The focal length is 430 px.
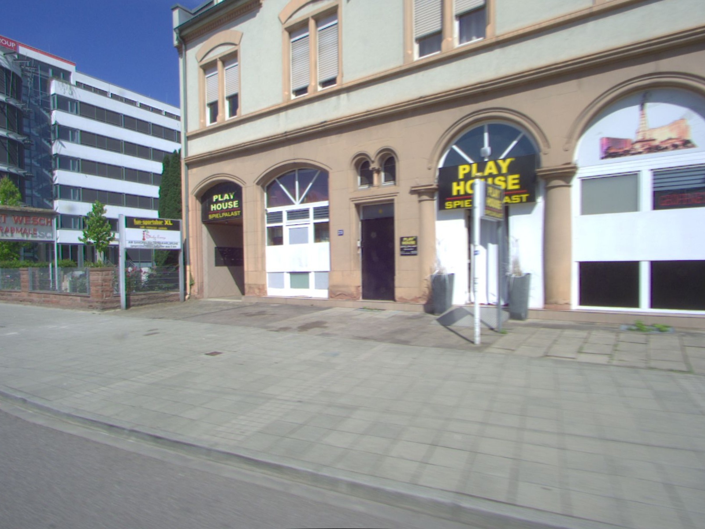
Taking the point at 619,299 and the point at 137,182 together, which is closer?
the point at 619,299

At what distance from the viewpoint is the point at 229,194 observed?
48.5ft

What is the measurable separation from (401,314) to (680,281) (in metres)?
5.26

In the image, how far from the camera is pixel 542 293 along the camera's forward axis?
9145 millimetres

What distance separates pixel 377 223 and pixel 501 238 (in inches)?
120

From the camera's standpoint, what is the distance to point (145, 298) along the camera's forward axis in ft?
48.7

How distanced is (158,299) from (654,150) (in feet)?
48.1

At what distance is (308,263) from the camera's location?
12810 mm

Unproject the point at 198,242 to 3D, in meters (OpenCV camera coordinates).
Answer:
(-5.81, -0.81, 16.06)

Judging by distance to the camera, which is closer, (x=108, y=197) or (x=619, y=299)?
(x=619, y=299)

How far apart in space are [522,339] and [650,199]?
3.63m

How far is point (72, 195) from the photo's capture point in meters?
48.3

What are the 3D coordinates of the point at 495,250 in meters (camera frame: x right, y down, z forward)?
(3.14, -0.30, 9.66)

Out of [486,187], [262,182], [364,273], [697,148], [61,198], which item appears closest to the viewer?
[697,148]

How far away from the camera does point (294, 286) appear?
43.1 feet

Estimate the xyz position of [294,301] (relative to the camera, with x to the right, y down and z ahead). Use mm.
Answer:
(-1682, 1029, 12558)

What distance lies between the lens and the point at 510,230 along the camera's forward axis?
31.1 ft

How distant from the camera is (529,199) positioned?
9.09m

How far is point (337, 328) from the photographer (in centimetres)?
890

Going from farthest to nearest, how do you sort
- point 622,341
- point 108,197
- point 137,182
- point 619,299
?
point 137,182, point 108,197, point 619,299, point 622,341

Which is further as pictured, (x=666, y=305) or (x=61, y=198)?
(x=61, y=198)

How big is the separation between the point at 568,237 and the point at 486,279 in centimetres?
178

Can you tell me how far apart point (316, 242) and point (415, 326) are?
4503 millimetres
